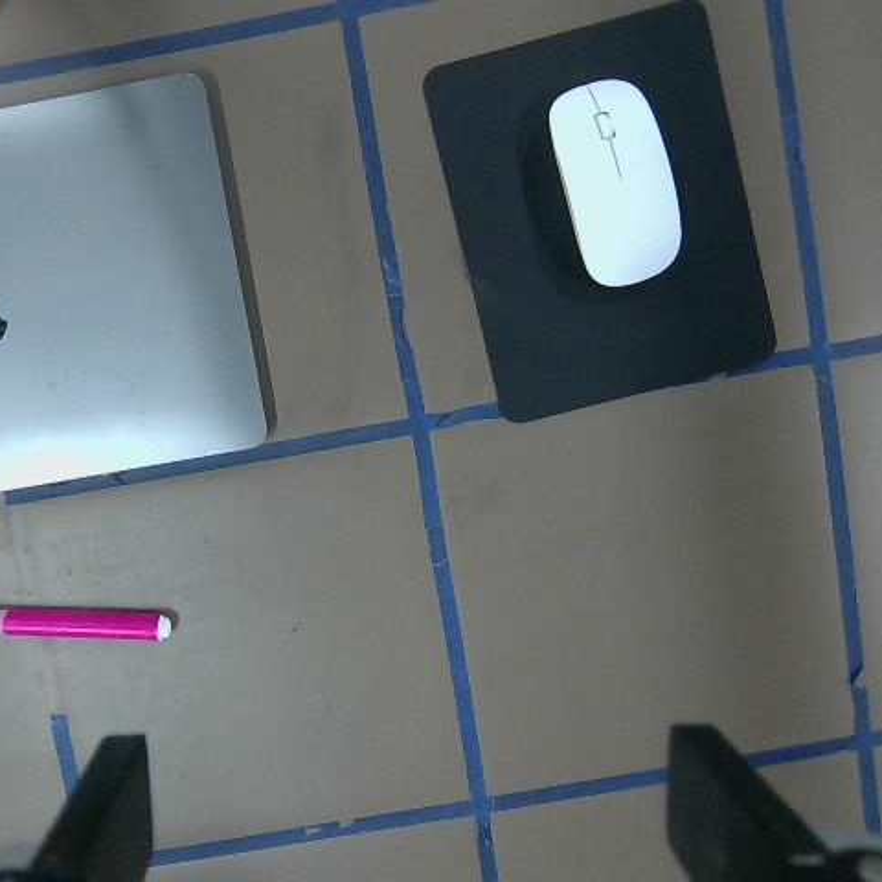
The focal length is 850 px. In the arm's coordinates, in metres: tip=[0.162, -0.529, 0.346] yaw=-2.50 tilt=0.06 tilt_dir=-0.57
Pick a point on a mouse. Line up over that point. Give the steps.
Mouse: at (603, 127)
Where the gripper would land: (375, 516)
Error right in the image ≈ 0.128 m
Error up in the image ≈ 0.216 m
Image right, in the arm's axes = (cos(yaw), sin(yaw)) = (cos(-2.50), sin(-2.50)) = (-0.801, -0.598)
Image up, in the arm's axes = (-sin(yaw), cos(yaw)) = (0.598, -0.801)
Move = error right · image right + error up · image up = 0.128 · (-0.801, -0.598) + 0.216 · (0.598, -0.801) = (0.027, -0.250) m
New position = tip + move = (0.162, -0.529) + (0.027, -0.250) = (0.189, -0.779) m
Length of the move = √(0.027² + (-0.250)²) = 0.251 m
Lined up to begin with (within 0.02 m)? 0.251 ≥ 0.02, so no
